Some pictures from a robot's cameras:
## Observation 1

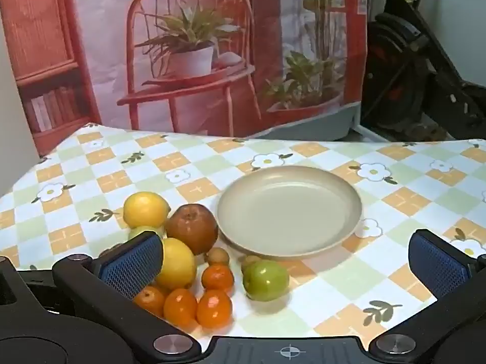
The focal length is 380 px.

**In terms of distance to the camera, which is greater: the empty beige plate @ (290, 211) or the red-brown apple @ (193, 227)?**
The empty beige plate.

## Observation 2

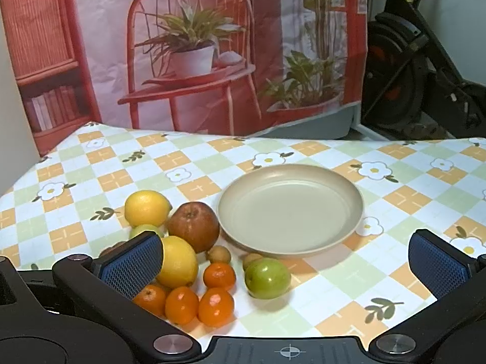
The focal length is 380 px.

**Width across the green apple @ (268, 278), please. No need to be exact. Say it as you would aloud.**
Five centimetres.

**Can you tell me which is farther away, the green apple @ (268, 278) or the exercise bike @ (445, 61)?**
The exercise bike.

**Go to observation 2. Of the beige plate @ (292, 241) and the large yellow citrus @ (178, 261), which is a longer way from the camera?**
The beige plate.

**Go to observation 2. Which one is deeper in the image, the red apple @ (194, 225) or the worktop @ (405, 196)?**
The worktop.

